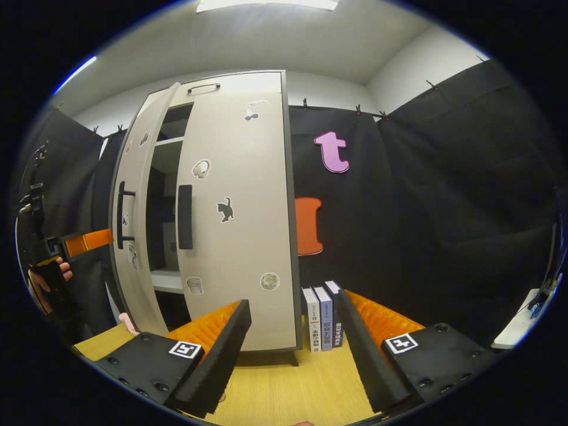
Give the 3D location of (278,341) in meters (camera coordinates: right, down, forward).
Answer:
(-0.015, 0.331, 0.337)

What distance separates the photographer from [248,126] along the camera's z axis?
407mm

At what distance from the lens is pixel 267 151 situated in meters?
0.400

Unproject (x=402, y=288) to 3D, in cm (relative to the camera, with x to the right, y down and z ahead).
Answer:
(69.2, 49.9, 87.0)

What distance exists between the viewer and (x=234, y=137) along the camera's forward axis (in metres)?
0.399

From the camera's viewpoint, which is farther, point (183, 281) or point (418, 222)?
point (418, 222)

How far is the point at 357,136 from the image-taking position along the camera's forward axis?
3.281 ft

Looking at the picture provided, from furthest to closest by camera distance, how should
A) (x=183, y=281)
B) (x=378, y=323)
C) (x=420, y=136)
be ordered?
1. (x=420, y=136)
2. (x=183, y=281)
3. (x=378, y=323)

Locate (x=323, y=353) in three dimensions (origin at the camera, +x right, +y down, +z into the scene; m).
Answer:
(0.149, 0.617, 0.530)

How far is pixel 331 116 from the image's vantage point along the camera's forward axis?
1009mm

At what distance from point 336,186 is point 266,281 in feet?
2.432

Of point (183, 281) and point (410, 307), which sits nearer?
point (183, 281)

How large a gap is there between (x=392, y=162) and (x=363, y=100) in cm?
114.4

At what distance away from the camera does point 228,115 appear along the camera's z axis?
409mm

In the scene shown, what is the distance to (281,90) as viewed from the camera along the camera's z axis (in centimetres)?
44.7

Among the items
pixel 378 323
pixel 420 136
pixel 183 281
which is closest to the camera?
pixel 378 323

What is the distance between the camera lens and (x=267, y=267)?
360mm

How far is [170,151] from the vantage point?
518 mm

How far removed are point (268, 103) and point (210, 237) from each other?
407 millimetres

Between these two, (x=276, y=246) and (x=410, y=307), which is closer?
(x=276, y=246)

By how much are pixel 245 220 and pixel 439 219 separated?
89.0cm

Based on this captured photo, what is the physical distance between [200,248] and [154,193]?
505 millimetres

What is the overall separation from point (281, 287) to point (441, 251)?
2.709 ft
